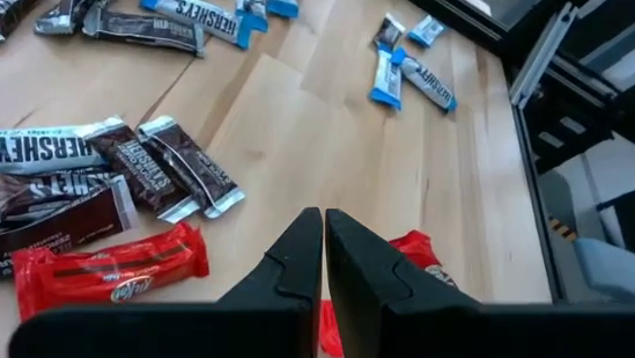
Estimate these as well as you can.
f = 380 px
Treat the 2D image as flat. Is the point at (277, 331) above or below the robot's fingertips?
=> below
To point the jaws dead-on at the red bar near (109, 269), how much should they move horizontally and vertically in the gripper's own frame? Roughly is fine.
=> left: 0.10 m and down: 0.05 m
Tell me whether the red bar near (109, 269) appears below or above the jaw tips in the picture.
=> below
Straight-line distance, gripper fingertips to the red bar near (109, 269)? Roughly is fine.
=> 0.12 m
